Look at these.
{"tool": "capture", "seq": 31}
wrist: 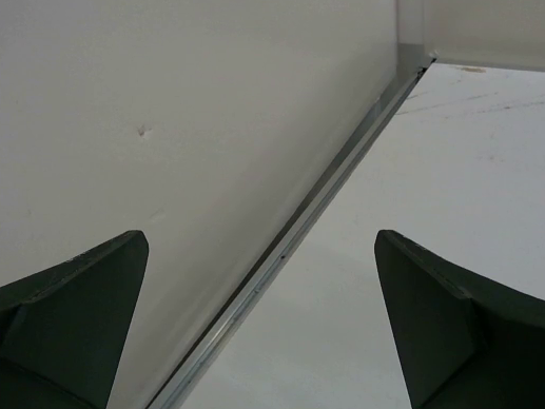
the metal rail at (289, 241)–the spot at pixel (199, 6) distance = 23 centimetres
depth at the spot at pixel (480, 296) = 8 centimetres
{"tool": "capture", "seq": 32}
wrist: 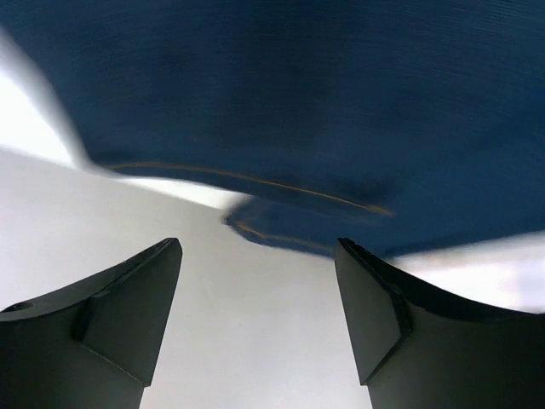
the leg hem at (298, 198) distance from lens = 18 centimetres
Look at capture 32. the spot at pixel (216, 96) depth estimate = 12 centimetres
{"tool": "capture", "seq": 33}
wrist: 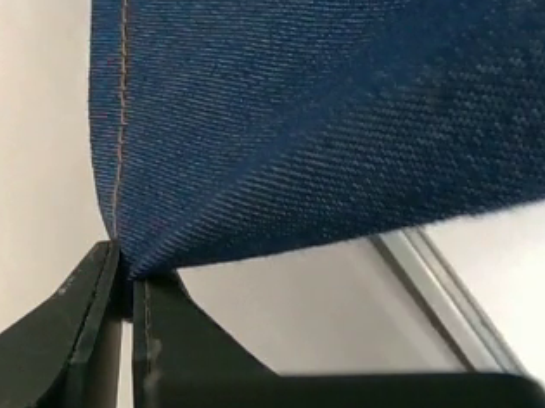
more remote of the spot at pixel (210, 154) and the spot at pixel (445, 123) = the spot at pixel (210, 154)
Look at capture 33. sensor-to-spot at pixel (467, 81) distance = 10 centimetres
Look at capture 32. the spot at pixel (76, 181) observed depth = 26 centimetres
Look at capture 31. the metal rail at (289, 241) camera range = 42 centimetres
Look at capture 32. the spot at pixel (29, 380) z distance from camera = 6 centimetres
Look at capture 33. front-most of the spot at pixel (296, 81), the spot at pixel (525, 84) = the spot at pixel (525, 84)
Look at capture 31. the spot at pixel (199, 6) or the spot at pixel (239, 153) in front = the spot at pixel (199, 6)
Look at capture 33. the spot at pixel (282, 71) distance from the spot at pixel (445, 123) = 3 centimetres
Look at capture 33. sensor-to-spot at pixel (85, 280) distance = 11 centimetres
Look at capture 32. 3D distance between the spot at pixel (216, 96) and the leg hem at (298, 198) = 8 centimetres
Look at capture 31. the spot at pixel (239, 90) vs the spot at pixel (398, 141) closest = the spot at pixel (239, 90)
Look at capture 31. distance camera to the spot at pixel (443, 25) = 56 centimetres
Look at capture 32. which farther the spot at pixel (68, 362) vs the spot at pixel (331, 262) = the spot at pixel (331, 262)
